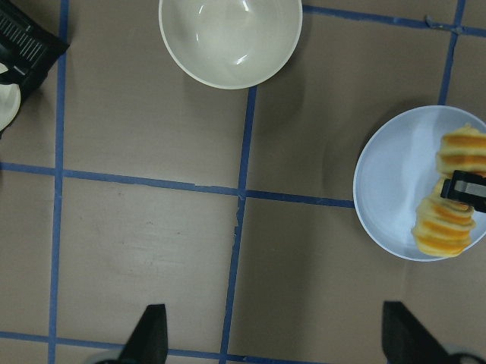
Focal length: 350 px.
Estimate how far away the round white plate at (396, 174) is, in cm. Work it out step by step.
True size ≈ 19.2 cm
Edges: (386, 250), (435, 105)
Size in the image = √((435 - 386)² + (250 - 105)²) = 153 px
Distance = focal length · true size / size in the image = 350 · 19.2 / 153 = 43.9 cm
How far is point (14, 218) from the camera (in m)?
0.466
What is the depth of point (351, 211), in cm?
47.6
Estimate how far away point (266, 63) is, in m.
0.404
